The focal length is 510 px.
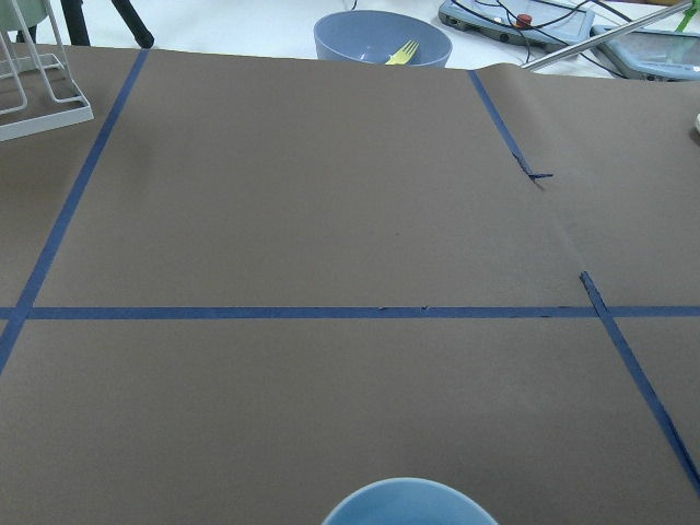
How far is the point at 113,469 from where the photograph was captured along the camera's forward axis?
0.264 meters

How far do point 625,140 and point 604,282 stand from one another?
0.246 meters

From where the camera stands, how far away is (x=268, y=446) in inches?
11.00

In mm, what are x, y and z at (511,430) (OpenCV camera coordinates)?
(95, 97, 300)

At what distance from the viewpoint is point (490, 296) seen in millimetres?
374

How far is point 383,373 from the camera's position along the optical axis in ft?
1.047

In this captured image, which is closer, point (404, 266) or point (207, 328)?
point (207, 328)

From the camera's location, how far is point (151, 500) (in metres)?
0.255

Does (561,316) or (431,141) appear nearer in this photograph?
(561,316)

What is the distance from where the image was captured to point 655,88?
0.670 meters

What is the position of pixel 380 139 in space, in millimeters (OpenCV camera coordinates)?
(30, -128, 516)

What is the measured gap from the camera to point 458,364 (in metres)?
0.329

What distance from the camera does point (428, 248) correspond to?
406 millimetres

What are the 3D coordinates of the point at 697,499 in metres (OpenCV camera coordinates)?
(0.192, 0.129, 0.279)

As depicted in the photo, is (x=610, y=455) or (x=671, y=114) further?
(x=671, y=114)

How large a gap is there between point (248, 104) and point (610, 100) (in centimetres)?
44.2

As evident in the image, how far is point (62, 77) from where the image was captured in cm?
53.8

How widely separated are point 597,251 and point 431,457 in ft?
0.799

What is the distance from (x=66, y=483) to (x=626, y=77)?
1.029 metres

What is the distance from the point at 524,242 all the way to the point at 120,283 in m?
0.313

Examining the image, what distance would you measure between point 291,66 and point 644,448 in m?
0.530

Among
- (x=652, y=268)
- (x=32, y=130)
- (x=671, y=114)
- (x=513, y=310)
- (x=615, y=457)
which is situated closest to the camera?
(x=615, y=457)

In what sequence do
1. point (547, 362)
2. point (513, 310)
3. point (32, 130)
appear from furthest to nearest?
point (32, 130) → point (513, 310) → point (547, 362)
